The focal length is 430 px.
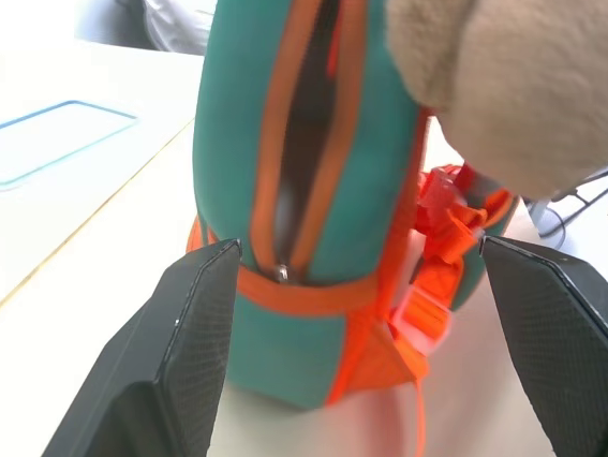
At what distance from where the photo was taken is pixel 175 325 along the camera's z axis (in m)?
0.07

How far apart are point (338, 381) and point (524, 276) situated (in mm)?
127

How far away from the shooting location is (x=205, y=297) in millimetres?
75

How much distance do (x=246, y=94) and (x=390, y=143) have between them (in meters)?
0.05

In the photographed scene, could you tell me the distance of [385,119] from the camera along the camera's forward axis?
4.88 inches

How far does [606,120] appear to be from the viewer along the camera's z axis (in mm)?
91

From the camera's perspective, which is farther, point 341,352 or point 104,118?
point 104,118

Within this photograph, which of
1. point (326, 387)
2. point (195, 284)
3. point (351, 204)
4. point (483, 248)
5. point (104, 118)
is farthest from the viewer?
point (104, 118)

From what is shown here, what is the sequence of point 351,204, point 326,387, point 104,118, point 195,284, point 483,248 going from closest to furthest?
point 195,284 → point 483,248 → point 351,204 → point 326,387 → point 104,118

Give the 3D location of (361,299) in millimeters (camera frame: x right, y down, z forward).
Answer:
(22, 27, 161)

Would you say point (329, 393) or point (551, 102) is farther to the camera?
point (329, 393)

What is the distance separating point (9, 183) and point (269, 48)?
0.37 metres

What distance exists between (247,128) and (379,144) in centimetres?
4.2

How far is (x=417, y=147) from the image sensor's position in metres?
0.13

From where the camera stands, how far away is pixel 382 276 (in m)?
0.16

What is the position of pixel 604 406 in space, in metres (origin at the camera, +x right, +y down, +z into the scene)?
(0.044, 0.026, 0.060)

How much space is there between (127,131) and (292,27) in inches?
16.70

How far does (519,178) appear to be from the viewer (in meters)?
0.11

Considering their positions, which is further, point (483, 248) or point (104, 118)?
point (104, 118)

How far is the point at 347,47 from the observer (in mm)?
117

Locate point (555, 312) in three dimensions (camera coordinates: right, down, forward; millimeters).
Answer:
(43, 14, 70)

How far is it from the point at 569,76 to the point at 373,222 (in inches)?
2.83

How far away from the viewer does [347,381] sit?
0.19m
